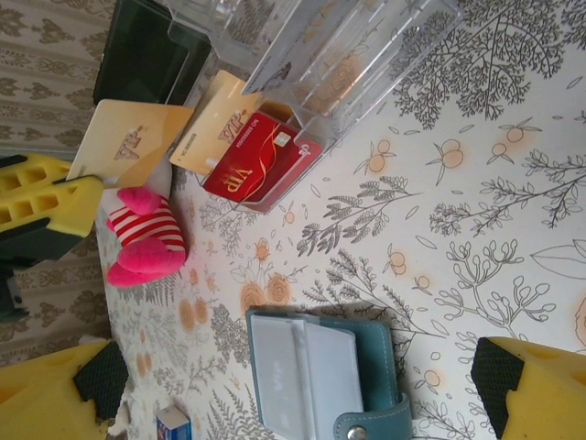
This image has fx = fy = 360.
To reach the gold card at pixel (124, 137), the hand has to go left.
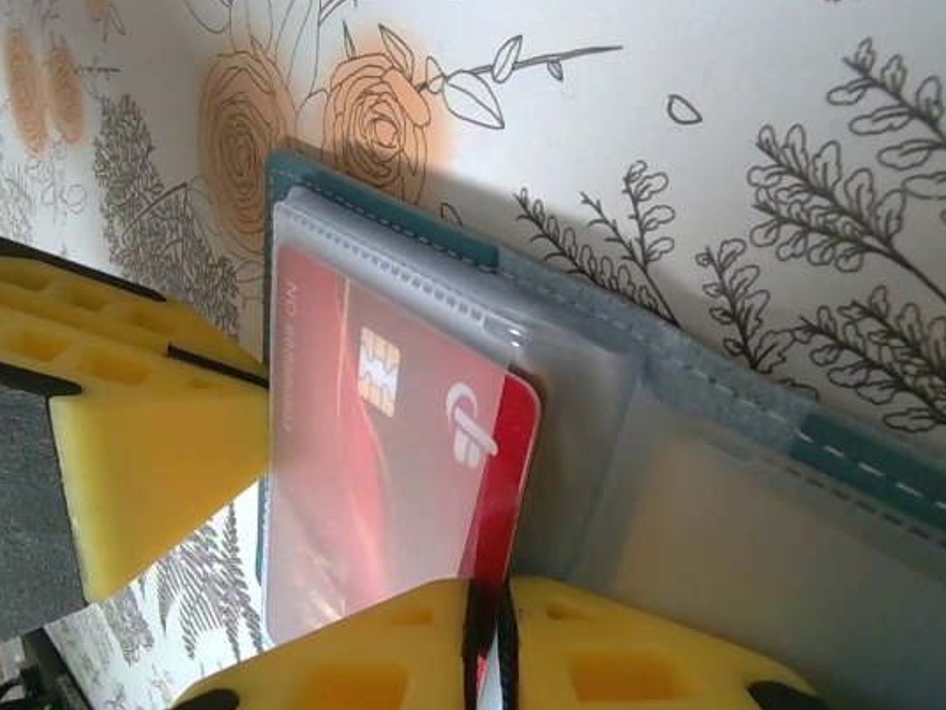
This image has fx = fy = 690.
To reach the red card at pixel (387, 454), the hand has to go left.
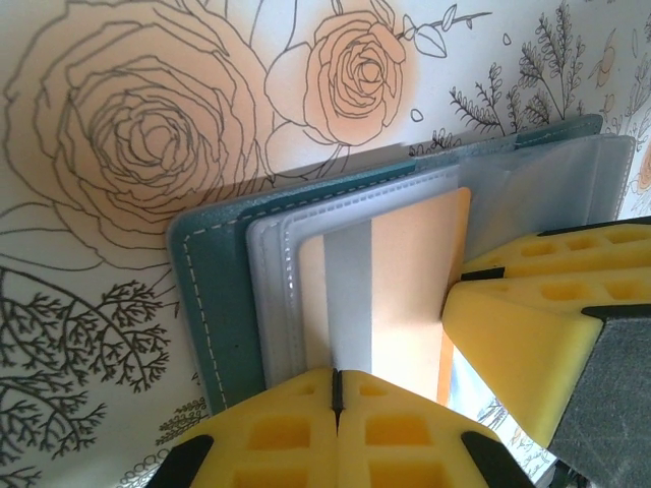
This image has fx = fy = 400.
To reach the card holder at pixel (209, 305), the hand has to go left.
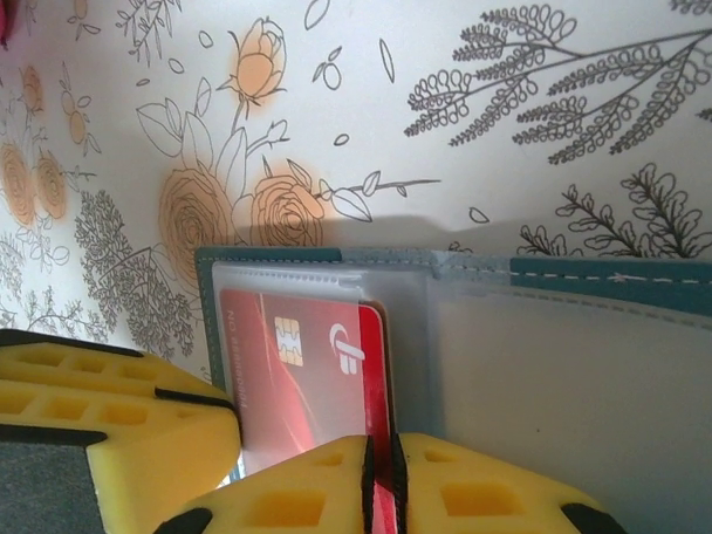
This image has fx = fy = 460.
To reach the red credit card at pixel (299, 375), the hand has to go left.
